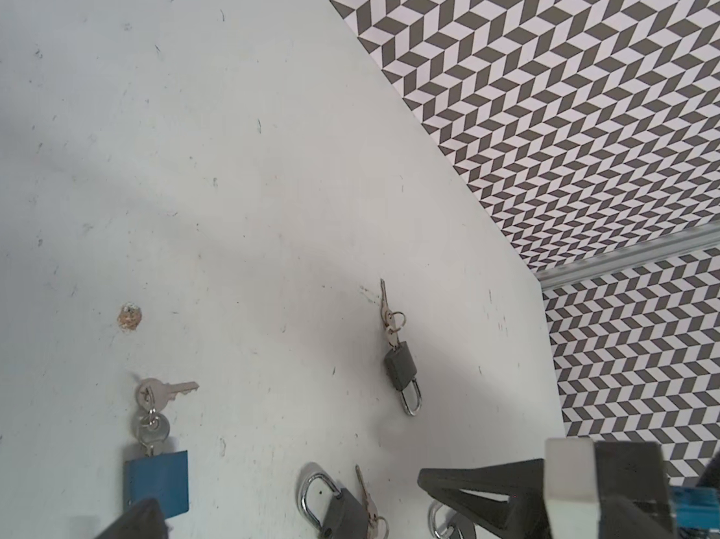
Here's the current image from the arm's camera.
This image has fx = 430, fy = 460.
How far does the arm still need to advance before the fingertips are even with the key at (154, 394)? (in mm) 96 millimeters
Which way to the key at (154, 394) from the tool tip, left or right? left
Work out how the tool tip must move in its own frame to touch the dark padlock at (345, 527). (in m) 0.017 meters to the left / 0.168 meters down / 0.116 meters forward
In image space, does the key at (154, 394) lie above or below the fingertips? above
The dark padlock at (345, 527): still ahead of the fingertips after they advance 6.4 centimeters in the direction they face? yep
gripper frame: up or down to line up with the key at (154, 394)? down
